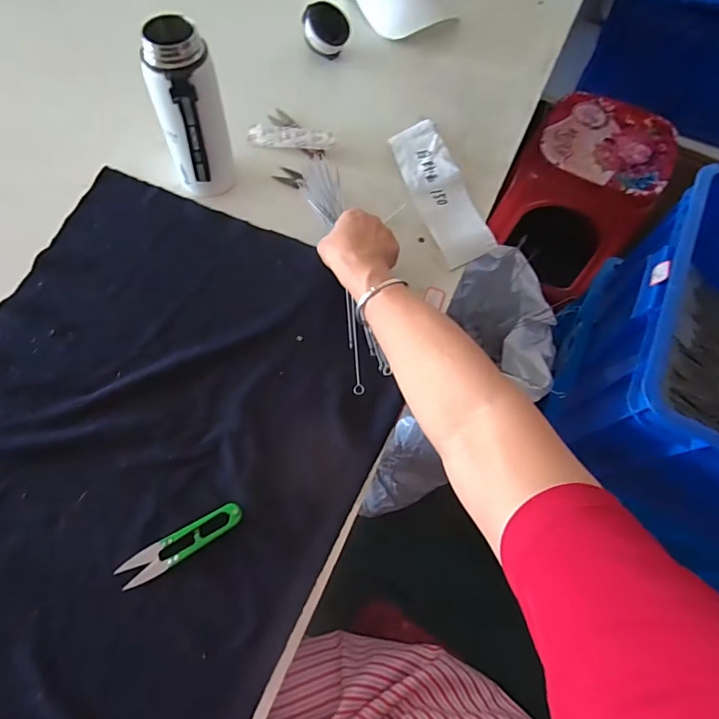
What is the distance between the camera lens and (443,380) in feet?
1.115

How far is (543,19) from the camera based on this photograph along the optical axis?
84.4 cm

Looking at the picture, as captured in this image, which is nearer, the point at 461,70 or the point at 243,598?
the point at 243,598

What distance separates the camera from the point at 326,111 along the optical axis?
2.226 ft

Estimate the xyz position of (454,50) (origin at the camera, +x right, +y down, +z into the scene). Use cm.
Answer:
(16.2, -53.9, 79.1)

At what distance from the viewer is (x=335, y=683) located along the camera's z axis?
1.430 feet

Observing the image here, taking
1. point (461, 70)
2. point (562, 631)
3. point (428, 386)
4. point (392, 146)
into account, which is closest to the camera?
point (562, 631)

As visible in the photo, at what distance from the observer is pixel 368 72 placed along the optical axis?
725 mm

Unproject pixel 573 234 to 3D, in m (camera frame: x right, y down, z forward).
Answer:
(0.626, -0.372, 1.379)

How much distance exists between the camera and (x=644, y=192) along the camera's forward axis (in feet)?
3.221

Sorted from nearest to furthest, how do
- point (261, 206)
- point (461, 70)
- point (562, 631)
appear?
point (562, 631) < point (261, 206) < point (461, 70)

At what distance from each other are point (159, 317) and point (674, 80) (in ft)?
4.647

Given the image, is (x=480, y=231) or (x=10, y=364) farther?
(x=480, y=231)

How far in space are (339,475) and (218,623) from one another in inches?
6.71

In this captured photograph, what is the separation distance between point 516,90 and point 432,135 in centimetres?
21.0

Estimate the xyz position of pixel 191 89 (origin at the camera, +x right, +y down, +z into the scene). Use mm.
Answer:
(-175, -279, 451)

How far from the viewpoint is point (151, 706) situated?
374 millimetres

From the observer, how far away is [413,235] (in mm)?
605

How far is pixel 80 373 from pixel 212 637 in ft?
0.999

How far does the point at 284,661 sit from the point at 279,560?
80 mm

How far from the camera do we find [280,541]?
434mm

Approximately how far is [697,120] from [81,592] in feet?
5.517
